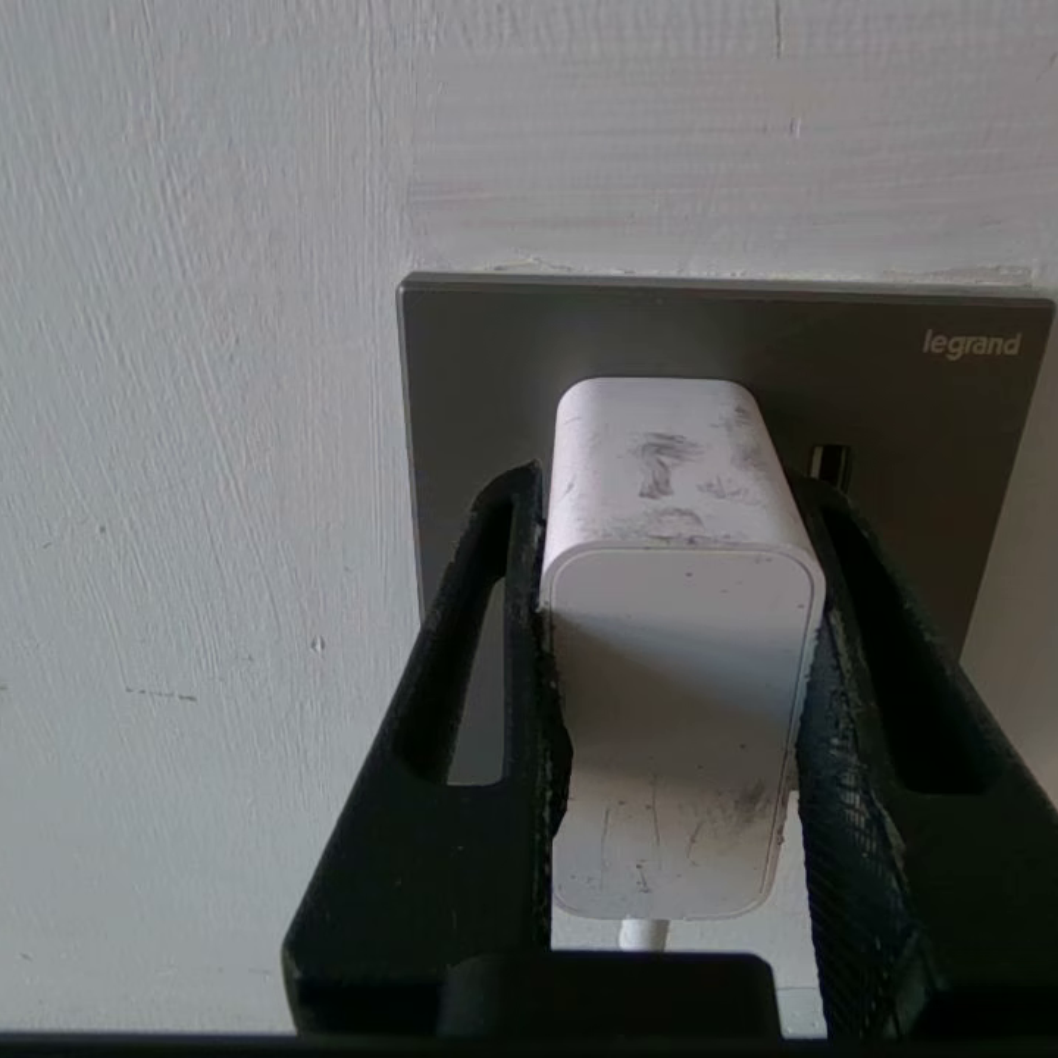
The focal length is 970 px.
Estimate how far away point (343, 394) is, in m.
0.142
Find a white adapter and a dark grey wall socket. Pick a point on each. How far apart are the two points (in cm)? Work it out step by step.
White adapter: at (679, 588), depth ≈ 9.6 cm
Dark grey wall socket: at (902, 388), depth ≈ 13.4 cm
Gap across the image ≈ 4.4 cm
Depth gap = 13.4 - 9.6 = 3.8 cm
Distance = sqrt(gap across the image^2 + depth gap^2) = sqrt(4.4^2 + 3.8^2) = 5.8 cm
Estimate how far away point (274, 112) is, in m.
0.122
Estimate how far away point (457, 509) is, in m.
0.145
